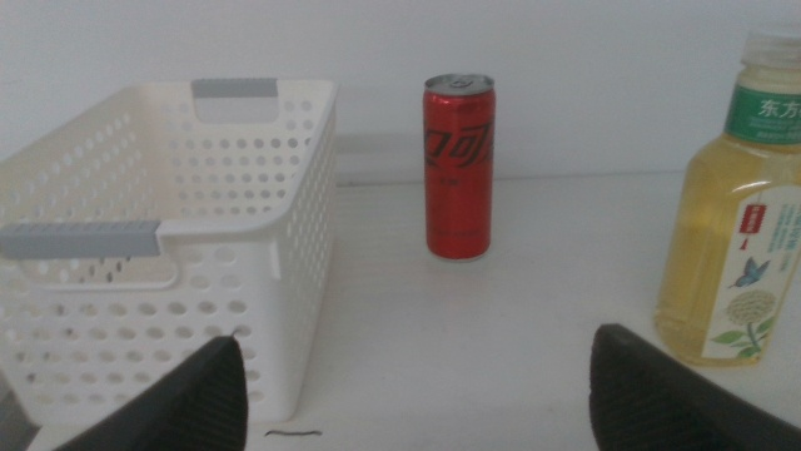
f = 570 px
A person stands across from the camera looking straight at it. To that person, is the tea bottle at (x=739, y=214) on the left or right side of the dustbin?
Answer: Left
Placing cropped thumbnails of the tea bottle at (x=739, y=214) and the dustbin side by side in their original left-to-right order, which would be at the right end, the tea bottle at (x=739, y=214) or the dustbin?
Answer: The tea bottle
Suppose a person claims the tea bottle at (x=739, y=214) is closer to the lens than the dustbin. Is that person wrong or right?
Answer: Right
